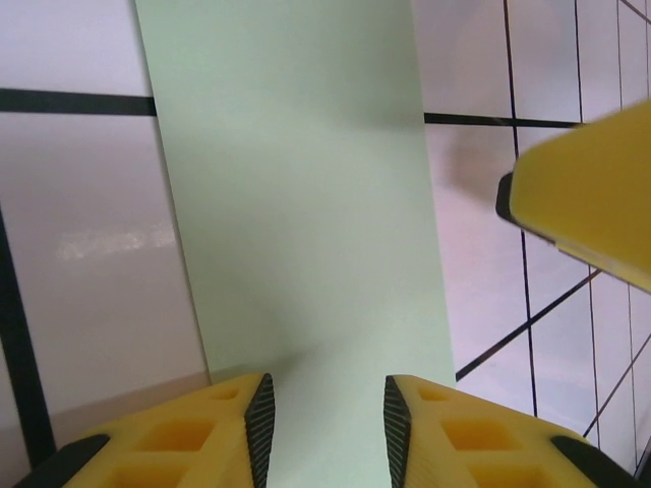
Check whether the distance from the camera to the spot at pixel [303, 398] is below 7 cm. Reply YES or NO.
NO.
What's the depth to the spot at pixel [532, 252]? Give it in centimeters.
The spot at pixel [532, 252] sits about 20.6 cm away.
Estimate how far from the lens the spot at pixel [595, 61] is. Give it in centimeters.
I'd say 27.3 cm.
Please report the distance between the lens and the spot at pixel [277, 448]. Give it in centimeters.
It's about 10.3 cm away.
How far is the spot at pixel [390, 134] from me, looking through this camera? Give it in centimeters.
Roughly 13.1 cm.
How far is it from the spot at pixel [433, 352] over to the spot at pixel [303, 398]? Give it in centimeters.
Close to 6.1 cm.
